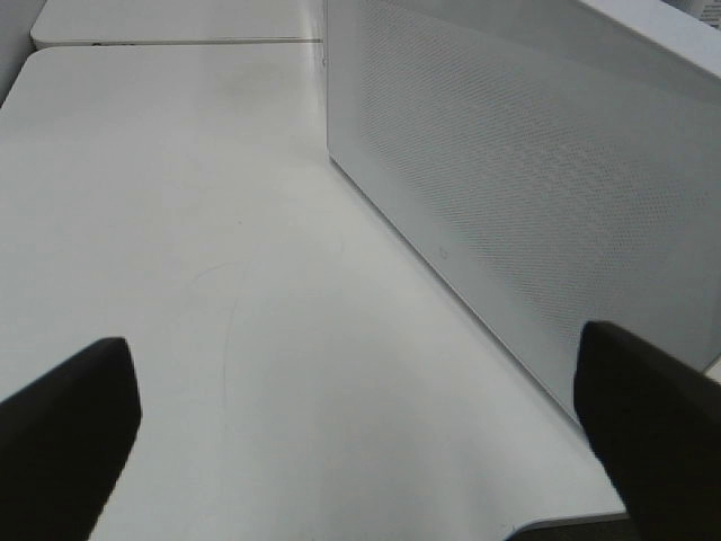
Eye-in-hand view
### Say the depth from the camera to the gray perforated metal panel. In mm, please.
303mm

